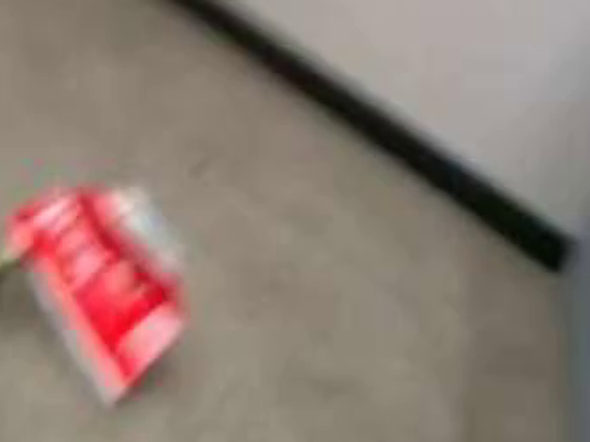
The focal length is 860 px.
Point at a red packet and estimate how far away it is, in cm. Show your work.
Position in the image: (97, 252)
Edges: (58, 191), (158, 357)
Size in pixels = √((158 - 58)² + (357 - 191)²) = 194 px
Physical size ≈ 14.2 cm
Distance = focal length · physical size / size in pixels = 860 · 14.2 / 194 = 62.9 cm
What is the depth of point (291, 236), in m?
0.954
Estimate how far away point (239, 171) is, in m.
1.015
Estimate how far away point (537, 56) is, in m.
1.225
